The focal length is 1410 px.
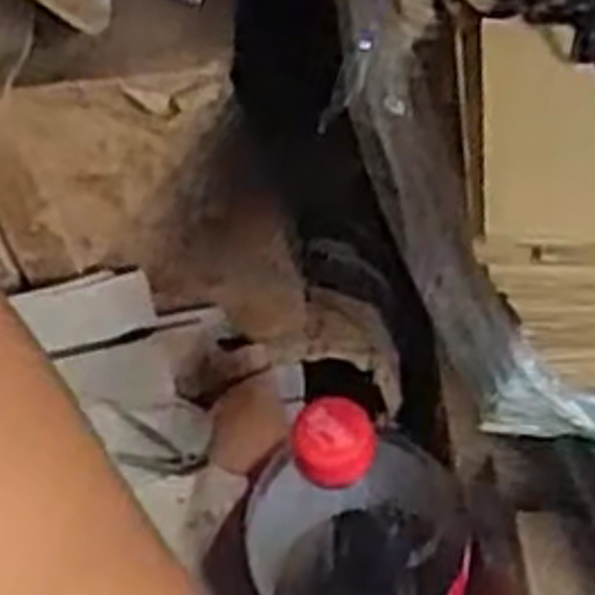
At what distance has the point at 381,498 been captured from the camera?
2.151ft

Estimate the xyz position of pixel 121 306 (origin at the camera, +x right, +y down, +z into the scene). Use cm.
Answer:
(-7.4, 0.4, 60.2)

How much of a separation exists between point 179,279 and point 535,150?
10.14 inches

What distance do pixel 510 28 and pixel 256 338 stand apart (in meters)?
0.256

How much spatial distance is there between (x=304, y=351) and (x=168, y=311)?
6.5 centimetres

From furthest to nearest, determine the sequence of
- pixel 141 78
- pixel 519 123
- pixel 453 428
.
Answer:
pixel 453 428 > pixel 141 78 > pixel 519 123

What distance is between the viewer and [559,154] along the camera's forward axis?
377 millimetres

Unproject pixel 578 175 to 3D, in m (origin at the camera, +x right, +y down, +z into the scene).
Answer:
(0.075, -0.033, 0.374)

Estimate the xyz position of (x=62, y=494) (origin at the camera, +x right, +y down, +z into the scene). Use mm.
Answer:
(-42, 35, 257)

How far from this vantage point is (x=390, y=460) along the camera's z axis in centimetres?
64.5

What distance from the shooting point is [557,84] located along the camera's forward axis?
391 millimetres

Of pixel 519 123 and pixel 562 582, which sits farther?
pixel 562 582

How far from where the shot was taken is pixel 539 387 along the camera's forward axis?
0.369m

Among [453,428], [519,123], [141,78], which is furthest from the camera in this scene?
[453,428]

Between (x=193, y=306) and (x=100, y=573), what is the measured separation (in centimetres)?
37.2

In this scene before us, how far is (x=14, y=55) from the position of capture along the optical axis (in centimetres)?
55.6

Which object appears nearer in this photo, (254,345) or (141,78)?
(141,78)

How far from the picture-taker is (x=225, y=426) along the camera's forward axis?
629 mm

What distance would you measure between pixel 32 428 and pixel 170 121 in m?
0.289

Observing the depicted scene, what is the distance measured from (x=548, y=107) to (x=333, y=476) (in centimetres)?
18.3

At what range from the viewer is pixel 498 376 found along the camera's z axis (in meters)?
0.371

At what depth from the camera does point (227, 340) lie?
630 millimetres
